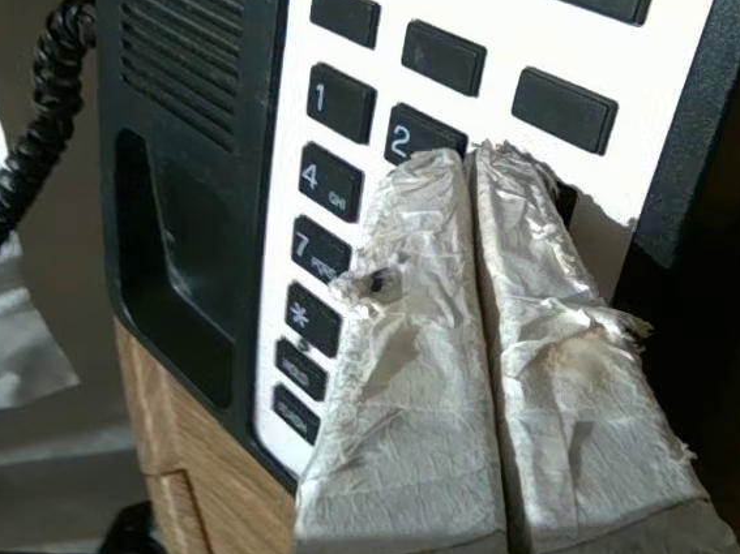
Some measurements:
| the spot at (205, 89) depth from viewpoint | 16.2 centimeters |
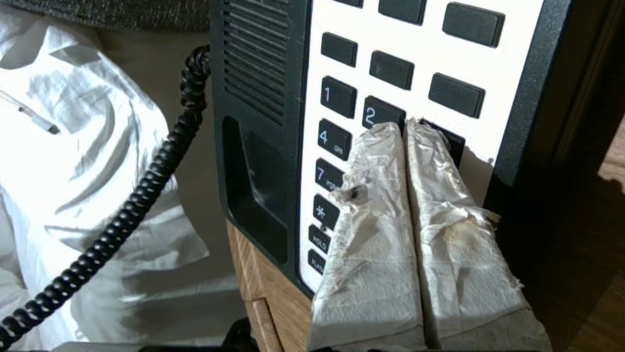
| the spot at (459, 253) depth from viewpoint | 8.2 centimeters |
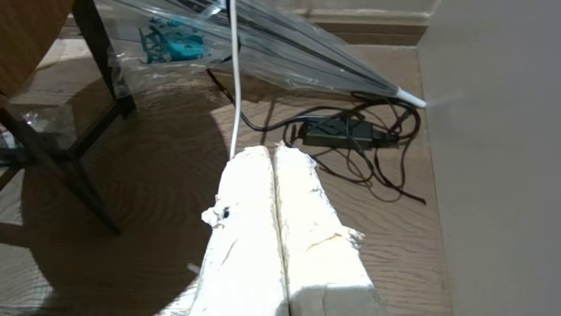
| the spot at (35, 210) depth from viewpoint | 50.9 centimeters |
